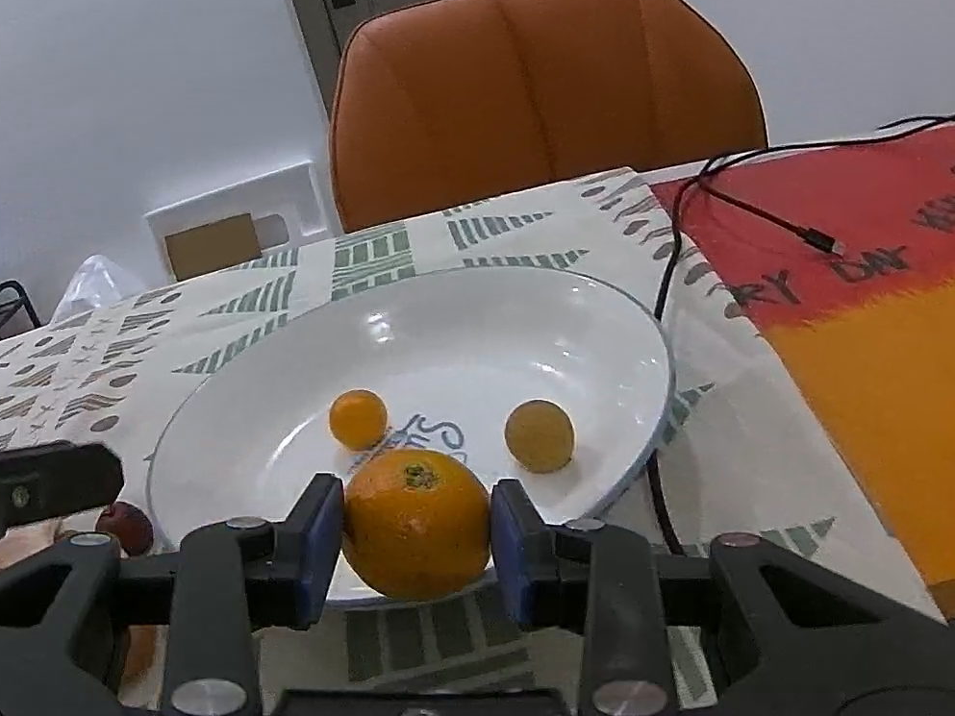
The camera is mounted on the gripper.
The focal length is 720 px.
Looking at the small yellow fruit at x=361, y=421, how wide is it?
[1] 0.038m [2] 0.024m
[2] 0.024m
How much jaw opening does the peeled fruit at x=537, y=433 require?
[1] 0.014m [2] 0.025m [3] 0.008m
[2] 0.025m
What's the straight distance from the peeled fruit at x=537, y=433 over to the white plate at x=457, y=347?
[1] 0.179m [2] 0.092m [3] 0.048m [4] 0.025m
[2] 0.092m
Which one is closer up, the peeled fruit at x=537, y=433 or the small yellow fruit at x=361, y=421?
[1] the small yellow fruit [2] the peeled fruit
[2] the peeled fruit
